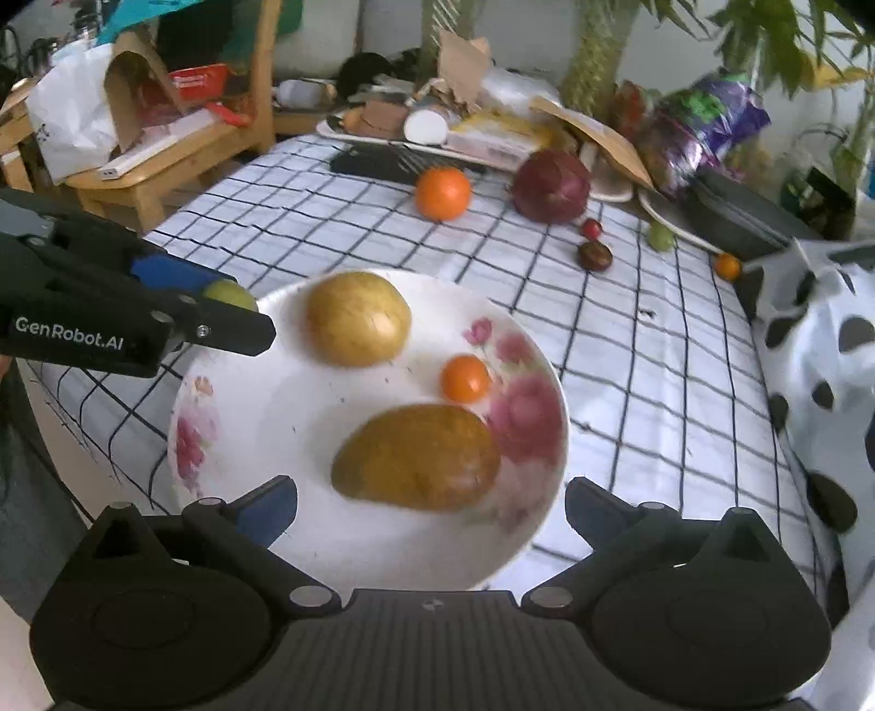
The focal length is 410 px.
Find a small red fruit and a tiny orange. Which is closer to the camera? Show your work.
Small red fruit: pixel (590, 231), depth ≈ 35.0 cm
Tiny orange: pixel (466, 381), depth ≈ 21.3 cm
Depths: 21.3 < 35.0
Closer: tiny orange
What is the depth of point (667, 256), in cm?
35.7
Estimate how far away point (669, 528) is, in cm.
7.5
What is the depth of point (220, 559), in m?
0.067
